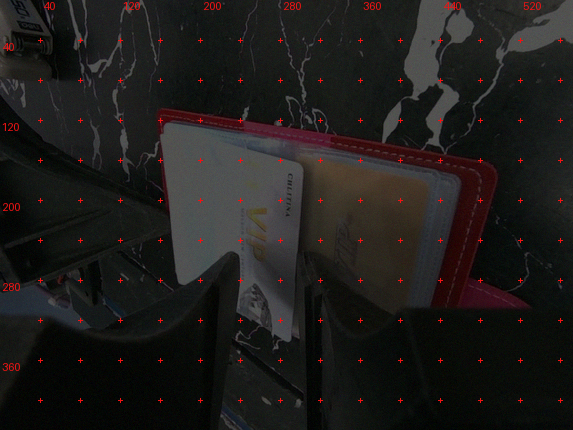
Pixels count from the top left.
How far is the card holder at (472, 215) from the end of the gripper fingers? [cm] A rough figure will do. The gap is 8 centimetres.
